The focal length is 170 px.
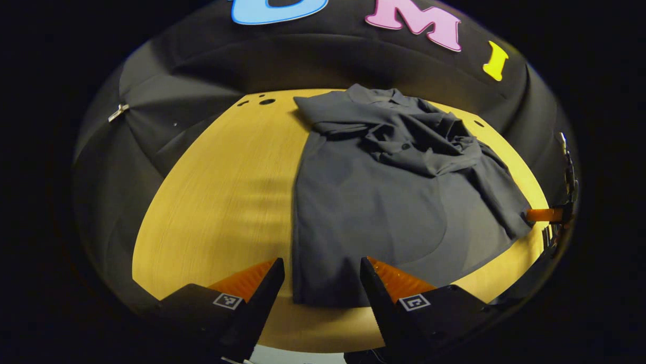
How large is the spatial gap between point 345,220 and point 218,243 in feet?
0.535

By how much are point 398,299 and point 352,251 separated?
102mm

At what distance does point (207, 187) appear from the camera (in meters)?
0.234

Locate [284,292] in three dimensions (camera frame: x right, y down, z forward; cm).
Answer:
(-3.9, 12.8, 13.5)

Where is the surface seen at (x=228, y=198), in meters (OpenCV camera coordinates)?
(-0.137, 0.026, 0.219)

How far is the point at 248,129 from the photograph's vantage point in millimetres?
362

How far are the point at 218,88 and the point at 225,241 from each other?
64.8 cm

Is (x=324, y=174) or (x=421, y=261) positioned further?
(x=324, y=174)

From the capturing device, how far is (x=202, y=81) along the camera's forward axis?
404mm

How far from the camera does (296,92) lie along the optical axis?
534 mm

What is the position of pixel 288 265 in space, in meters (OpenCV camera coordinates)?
(-0.037, 0.100, 0.157)

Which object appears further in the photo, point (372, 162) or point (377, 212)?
point (372, 162)

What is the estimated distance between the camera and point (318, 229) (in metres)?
0.184

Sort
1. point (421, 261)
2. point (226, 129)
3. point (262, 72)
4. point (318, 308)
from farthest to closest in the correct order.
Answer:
point (262, 72) > point (226, 129) > point (421, 261) > point (318, 308)

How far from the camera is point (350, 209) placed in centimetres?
20.1

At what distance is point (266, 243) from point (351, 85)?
623 millimetres

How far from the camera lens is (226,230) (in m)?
0.183

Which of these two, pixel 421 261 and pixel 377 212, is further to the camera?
pixel 377 212

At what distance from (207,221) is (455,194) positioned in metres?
0.367

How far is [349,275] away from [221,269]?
0.145 metres

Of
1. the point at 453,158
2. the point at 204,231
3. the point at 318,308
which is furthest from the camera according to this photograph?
the point at 453,158

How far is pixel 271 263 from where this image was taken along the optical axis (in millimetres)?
122

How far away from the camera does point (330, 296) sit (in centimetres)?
13.1
